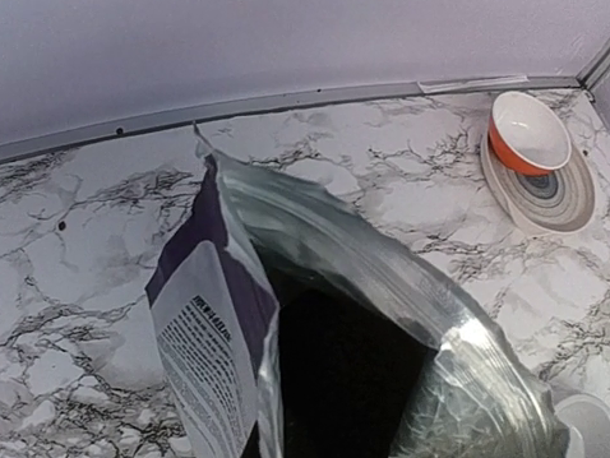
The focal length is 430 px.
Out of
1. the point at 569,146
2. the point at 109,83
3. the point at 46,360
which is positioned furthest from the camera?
the point at 569,146

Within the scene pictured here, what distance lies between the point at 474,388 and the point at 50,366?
382 mm

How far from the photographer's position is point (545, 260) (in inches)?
18.59

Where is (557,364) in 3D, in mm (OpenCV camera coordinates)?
(288, 155, 420)

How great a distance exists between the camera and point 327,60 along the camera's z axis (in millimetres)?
490

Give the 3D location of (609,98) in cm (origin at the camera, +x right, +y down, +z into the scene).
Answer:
(57.6, -23.4, 64.7)

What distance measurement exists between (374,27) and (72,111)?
0.366 m

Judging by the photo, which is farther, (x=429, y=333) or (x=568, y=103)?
(x=568, y=103)

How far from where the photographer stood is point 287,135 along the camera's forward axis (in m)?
0.483

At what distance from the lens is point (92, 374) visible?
13.56 inches

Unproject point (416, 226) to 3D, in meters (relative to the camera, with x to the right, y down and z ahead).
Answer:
(0.122, -0.002, 0.461)

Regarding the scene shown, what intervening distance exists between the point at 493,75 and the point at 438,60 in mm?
129

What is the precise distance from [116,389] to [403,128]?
433 millimetres

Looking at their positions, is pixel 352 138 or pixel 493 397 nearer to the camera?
pixel 493 397

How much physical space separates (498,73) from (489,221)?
27.5cm

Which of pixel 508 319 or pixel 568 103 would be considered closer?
pixel 508 319

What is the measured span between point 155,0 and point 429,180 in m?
0.355

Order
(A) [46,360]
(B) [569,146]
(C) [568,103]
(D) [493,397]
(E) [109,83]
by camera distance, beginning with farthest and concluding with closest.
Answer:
(C) [568,103]
(B) [569,146]
(E) [109,83]
(A) [46,360]
(D) [493,397]

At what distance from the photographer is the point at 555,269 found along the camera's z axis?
1.541 ft

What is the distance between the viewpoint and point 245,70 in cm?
46.9

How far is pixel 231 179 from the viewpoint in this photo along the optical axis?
0.090m

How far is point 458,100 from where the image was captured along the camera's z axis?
0.557 m

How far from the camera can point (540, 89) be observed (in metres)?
0.614
